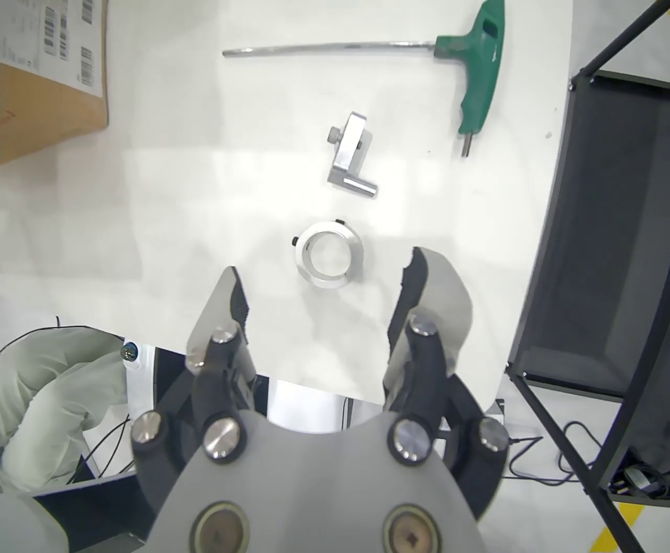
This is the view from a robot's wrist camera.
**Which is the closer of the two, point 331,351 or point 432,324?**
point 432,324

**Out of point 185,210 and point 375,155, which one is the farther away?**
point 185,210

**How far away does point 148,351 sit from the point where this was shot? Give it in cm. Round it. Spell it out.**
fifty-nine centimetres

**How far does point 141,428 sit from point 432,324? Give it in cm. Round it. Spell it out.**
nine centimetres

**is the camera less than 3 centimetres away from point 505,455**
no

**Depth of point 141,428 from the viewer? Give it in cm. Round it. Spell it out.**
seven centimetres

